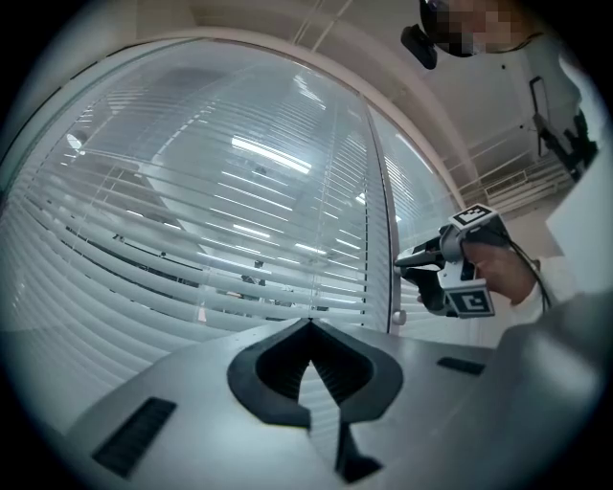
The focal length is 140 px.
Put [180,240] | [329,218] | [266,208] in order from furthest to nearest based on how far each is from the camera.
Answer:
[329,218], [266,208], [180,240]

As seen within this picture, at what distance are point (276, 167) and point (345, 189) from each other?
0.510ft

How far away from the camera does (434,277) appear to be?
0.196 m

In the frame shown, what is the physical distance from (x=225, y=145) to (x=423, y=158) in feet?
4.478

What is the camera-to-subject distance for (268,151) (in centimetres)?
24.1

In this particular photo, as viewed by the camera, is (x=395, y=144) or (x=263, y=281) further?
(x=395, y=144)

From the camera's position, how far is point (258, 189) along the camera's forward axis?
214mm

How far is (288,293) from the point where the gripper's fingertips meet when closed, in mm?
95

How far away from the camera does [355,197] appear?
31.2 cm

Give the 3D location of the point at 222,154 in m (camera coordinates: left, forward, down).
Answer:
(0.141, 0.199, -0.152)

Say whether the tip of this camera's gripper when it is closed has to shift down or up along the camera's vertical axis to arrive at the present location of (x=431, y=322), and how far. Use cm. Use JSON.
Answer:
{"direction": "down", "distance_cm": 19.5}

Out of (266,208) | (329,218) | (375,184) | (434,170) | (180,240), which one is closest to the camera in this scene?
(180,240)

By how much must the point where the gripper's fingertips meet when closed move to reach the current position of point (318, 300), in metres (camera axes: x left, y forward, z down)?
(-0.010, 0.104, 0.033)

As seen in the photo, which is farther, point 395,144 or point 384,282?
point 395,144

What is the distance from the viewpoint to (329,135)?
0.339 metres

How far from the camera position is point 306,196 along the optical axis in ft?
0.830

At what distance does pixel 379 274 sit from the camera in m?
0.279

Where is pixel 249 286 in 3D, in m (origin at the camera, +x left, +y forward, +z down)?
(0.075, 0.177, 0.054)

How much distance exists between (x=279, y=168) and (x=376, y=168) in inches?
11.82

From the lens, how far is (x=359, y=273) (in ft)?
0.865

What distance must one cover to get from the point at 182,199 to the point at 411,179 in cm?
75.6

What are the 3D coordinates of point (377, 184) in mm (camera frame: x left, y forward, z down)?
(-192, 354, -166)

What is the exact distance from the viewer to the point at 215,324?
0.146 m

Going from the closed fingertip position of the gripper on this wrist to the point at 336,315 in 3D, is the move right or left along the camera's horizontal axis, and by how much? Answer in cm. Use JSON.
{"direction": "right", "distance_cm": 4.0}

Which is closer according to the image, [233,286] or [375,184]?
[233,286]

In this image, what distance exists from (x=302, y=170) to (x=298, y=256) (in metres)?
0.170

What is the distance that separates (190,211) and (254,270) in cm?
12.0
